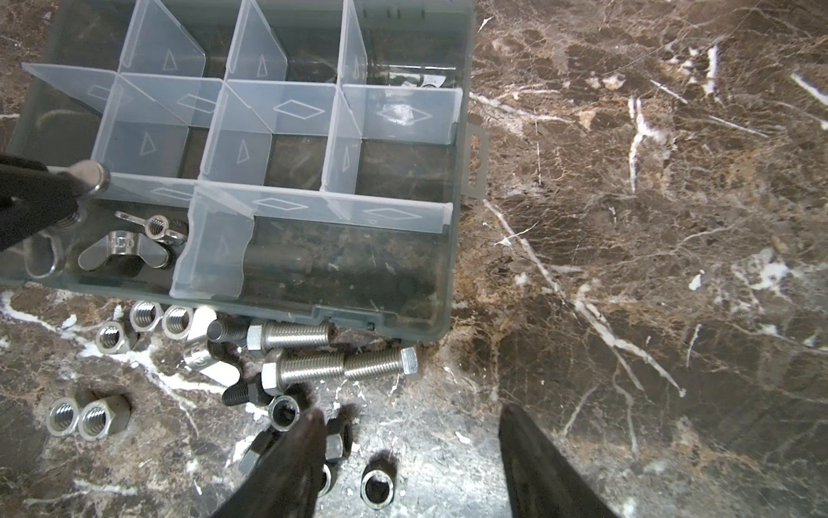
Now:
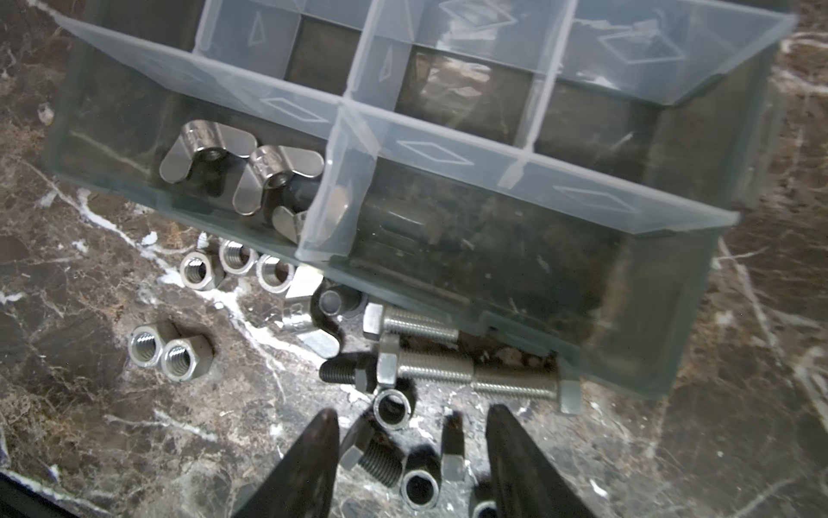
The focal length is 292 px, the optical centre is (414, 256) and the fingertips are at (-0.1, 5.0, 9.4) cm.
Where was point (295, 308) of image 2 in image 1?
[195, 347]
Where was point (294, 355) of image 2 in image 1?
[203, 391]
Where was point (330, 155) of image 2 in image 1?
[191, 219]
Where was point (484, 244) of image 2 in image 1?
[345, 264]
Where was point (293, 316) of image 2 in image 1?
[193, 353]
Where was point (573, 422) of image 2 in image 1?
[434, 387]
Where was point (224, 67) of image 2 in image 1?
[112, 174]
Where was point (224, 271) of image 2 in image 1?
[137, 333]
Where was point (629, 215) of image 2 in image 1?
[420, 220]
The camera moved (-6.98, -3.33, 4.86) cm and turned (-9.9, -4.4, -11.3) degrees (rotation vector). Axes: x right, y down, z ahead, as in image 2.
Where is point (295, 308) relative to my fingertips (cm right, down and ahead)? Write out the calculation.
In image 1: (195, 347)
Lens distortion: small
With the camera's turn undone = (195, 347) rotated by (9.9, 4.4, 11.3) degrees = (225, 252)
Shift in x = 225 - 295 = -70 px
Pixels from centre = 225 - 414 = -189 px
Depth = (focal length * move right - pixels from centre * move ahead) / shift = (292 * (-6.98) - (-189) * 4.86) / (-70) = (-2038.16 - (-918.54)) / (-70) = -1119.62 / (-70) = 16.0 cm
Right of the camera: about -6.5 cm
Down from the camera: about 2.7 cm
From the fingertips = (right, down, depth) - fingertips = (-6.5, 2.7, 16.0) - (-0.1, 5.0, 9.4) = (-6.4, -2.3, 6.6) cm
Between the fingers? no
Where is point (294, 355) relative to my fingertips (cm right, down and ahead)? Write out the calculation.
In image 1: (203, 391)
Lens distortion: small
With the camera's turn undone = (203, 391) rotated by (9.9, 4.4, 11.3) degrees = (229, 292)
Shift in x = 229 - 294 = -65 px
Pixels from centre = 229 - 414 = -185 px
Depth = (focal length * move right - pixels from centre * move ahead) / shift = (292 * (-6.98) - (-185) * 4.86) / (-65) = (-2038.16 - (-899.1)) / (-65) = -1139.06 / (-65) = 17.5 cm
Right of the camera: about -7.2 cm
Down from the camera: about 5.6 cm
From the fingertips = (right, down, depth) - fingertips = (-7.2, 5.6, 17.5) - (-0.1, 5.0, 9.4) = (-7.1, 0.6, 8.1) cm
Between the fingers? no
